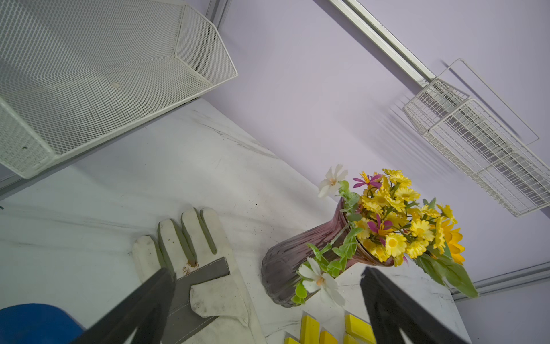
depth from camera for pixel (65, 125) roughly 21.5 centimeters
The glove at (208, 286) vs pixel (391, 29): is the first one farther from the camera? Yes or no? no
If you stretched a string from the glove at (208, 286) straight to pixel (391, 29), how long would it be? roughly 58.8 centimeters
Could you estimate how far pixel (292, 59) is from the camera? roughly 50.1 centimeters
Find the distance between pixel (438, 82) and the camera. roughly 41.8 centimeters
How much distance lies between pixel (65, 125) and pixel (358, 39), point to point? roughly 54.2 centimeters
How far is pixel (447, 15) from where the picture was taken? roughly 38.2 centimeters
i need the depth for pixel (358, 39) roughly 44.4 centimeters
